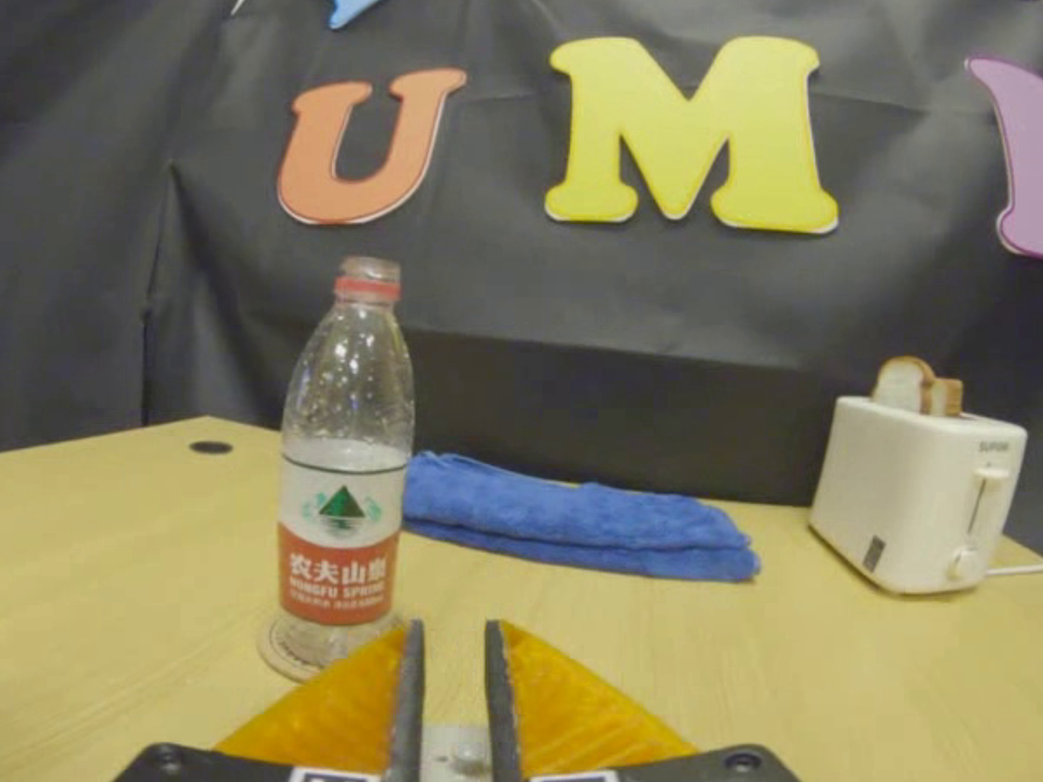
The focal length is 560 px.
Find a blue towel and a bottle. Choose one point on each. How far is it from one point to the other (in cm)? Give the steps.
Blue towel: pixel (647, 534), depth ≈ 42.9 cm
Bottle: pixel (346, 416), depth ≈ 23.1 cm
Offset in the image plane ≈ 24.0 cm
Depth offset = 42.9 − 23.1 = 19.8 cm
Straight-line distance = √(offset in the image plane² + depth offset²) = √(24.0² + 19.8²) = 31.1 cm
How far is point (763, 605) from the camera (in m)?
0.34
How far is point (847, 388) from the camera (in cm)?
50.7
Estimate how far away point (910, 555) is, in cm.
30.7
